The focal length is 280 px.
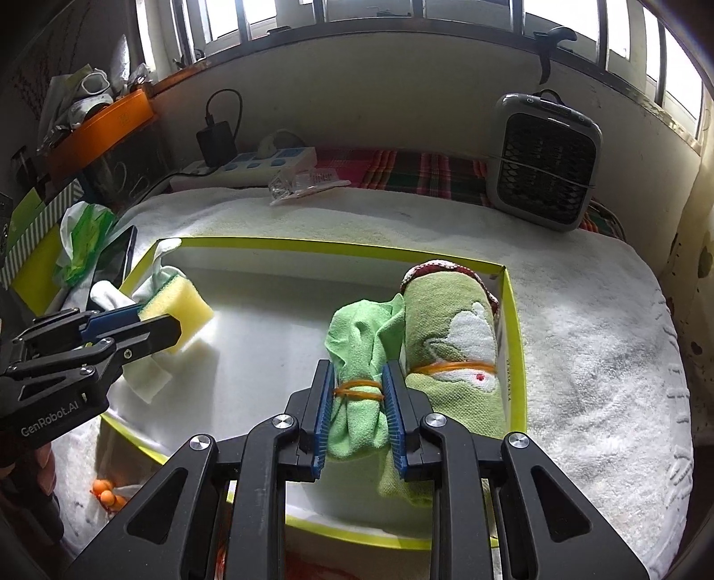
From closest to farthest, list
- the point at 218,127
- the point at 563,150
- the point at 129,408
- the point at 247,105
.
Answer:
the point at 129,408 < the point at 563,150 < the point at 218,127 < the point at 247,105

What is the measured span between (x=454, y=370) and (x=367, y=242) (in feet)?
0.453

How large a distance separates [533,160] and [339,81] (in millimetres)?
289

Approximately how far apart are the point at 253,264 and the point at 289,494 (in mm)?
155

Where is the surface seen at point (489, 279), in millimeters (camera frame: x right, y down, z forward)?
(81, -12, 153)

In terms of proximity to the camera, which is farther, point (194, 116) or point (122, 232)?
point (194, 116)

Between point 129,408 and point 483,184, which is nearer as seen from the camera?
point 129,408

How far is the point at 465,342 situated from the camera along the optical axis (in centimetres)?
10.5

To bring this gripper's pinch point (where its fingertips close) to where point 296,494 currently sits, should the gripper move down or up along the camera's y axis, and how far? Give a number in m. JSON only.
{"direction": "down", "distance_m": 0.058}

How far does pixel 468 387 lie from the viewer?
9.5cm

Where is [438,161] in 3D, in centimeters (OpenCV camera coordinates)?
(11.8, -19.5, 34.0)

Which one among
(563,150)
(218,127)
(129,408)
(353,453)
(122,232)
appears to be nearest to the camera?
(353,453)

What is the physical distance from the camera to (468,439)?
0.065 metres

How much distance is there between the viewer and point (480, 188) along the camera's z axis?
0.292 m

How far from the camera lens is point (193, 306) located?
142mm

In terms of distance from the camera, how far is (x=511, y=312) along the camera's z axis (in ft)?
0.423

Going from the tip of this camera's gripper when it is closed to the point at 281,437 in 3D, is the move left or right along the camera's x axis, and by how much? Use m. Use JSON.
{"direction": "left", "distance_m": 0.022}

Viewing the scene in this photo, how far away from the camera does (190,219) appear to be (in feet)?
0.907

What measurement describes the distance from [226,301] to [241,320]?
24 millimetres

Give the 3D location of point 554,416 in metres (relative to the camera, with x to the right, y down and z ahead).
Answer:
(0.117, 0.069, 0.119)

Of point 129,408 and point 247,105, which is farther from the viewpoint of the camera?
point 247,105

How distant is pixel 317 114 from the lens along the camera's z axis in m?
0.355

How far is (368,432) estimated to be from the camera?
0.100m

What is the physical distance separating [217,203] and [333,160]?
170mm

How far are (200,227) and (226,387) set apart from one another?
188 millimetres

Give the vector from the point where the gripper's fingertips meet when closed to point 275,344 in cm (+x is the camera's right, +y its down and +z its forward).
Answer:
(-4.9, -0.9, 3.1)

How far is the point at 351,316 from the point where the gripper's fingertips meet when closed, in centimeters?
3.0
